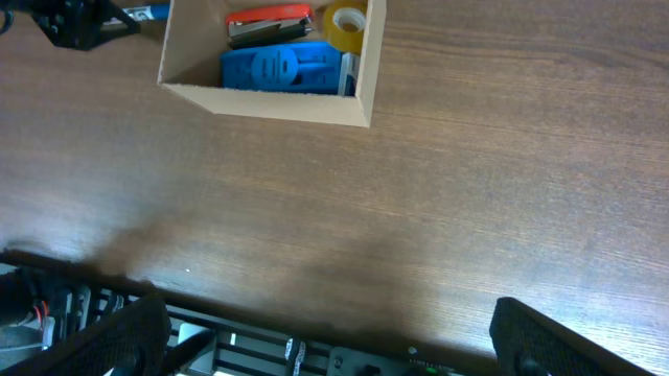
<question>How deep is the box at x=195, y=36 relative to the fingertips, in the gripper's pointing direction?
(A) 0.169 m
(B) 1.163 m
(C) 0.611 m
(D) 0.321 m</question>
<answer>(D)</answer>
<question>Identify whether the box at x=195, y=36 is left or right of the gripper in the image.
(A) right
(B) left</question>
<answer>(B)</answer>
